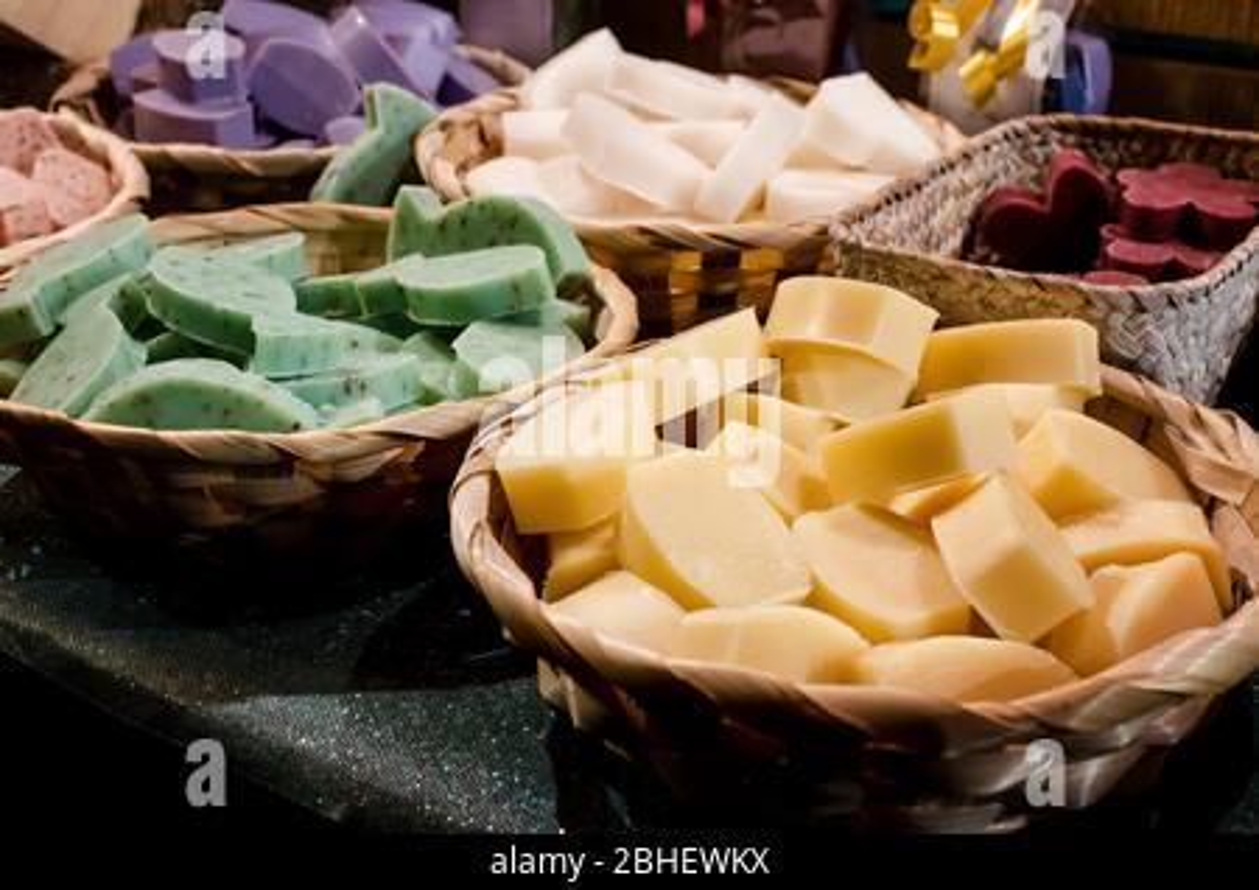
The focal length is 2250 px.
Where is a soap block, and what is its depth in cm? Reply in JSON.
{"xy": [961, 670], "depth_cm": 74.5}
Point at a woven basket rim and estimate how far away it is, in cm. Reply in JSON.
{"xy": [633, 230], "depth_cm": 100.6}
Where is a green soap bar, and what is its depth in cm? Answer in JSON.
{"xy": [202, 398], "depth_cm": 86.9}
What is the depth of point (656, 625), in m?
0.769
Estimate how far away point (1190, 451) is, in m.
0.834
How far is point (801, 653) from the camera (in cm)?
75.3
